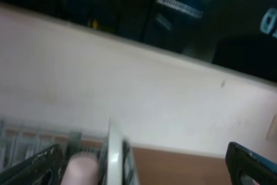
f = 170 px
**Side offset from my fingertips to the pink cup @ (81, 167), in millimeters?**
Roughly 119 millimeters left for the pink cup @ (81, 167).

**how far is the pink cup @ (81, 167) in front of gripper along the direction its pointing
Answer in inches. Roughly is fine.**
The pink cup @ (81, 167): 6 inches.

